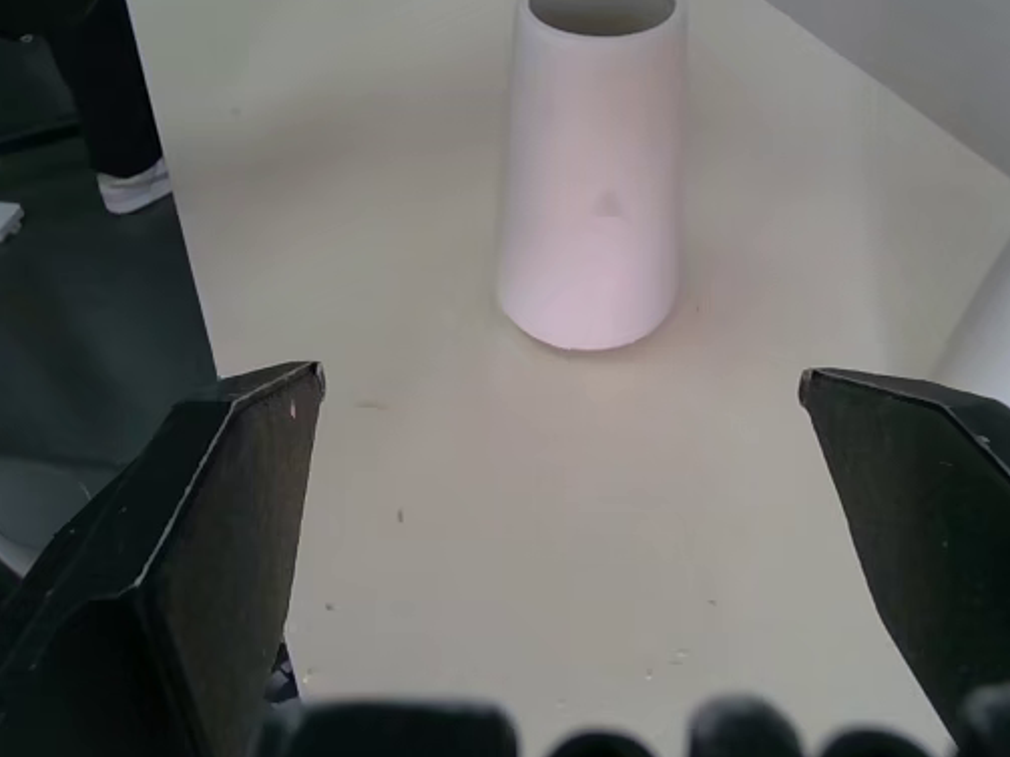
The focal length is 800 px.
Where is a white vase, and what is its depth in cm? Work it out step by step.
Location: (589, 272)
Opposite edges: (508, 154), (679, 163)
Apparent size = sqrt((679 - 508)**2 + (163 - 154)**2) = 171 px
True size ~ 6.4 cm
Distance from the camera = focal length * true size / apparent size = 800 * 6.4 / 171 = 29.9 cm
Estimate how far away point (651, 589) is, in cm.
27.7
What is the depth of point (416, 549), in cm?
28.9
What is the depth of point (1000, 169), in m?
0.427
